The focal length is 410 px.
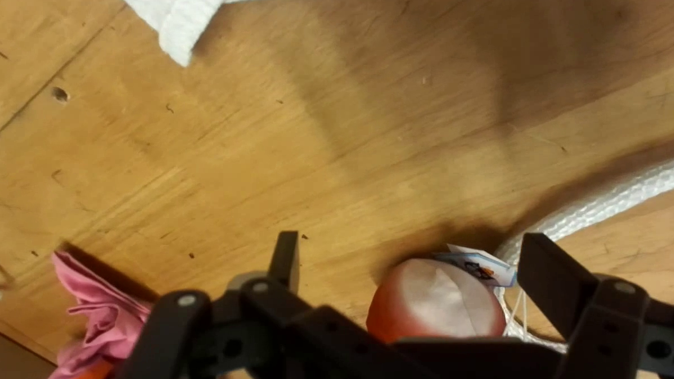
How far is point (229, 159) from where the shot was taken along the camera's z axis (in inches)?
9.87

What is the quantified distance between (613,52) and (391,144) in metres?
0.107

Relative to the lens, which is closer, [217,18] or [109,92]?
[217,18]

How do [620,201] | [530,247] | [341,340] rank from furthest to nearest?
[620,201] → [530,247] → [341,340]

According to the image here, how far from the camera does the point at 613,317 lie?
9.5cm

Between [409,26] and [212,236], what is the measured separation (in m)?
0.194

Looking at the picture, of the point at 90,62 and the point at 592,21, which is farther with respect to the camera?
the point at 90,62

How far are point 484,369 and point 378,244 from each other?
0.185m

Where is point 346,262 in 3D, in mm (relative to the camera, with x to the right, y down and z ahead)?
(6, 51, 287)

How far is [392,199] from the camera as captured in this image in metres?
0.248

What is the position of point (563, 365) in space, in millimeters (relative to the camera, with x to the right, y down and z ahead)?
(42, 33, 77)

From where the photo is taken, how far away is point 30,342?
17.40 inches

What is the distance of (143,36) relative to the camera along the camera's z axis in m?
0.212

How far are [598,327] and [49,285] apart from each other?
42.1cm

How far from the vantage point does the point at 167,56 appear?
0.217 meters

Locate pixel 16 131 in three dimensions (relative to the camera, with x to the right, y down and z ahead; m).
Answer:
(-0.206, -0.037, 0.264)

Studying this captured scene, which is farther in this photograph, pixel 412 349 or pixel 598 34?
pixel 598 34

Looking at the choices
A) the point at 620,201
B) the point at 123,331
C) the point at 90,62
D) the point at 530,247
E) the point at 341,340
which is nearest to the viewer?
the point at 341,340

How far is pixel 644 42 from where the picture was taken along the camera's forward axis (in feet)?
0.580

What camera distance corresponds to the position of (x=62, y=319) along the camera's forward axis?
39.9 centimetres

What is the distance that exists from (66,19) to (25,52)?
0.038 meters

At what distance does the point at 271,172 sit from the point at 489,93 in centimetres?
13.0

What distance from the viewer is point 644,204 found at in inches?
8.67
